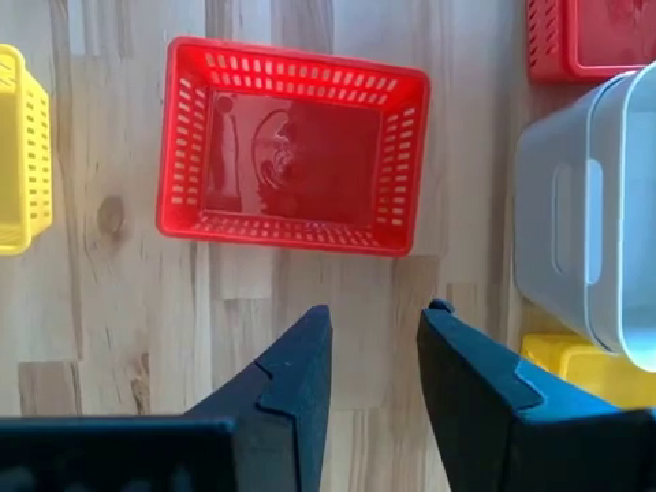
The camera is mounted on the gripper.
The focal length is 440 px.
extra depth of the spot at pixel (555,67) over the spot at pixel (211,48) (cm) ... 6
extra depth of the spot at pixel (535,242) over the spot at pixel (492,395) (cm) ... 23
extra depth of the spot at pixel (436,185) over the spot at pixel (243,75) (cm) ... 5
camera depth of the spot at pixel (388,185) (cm) ... 31
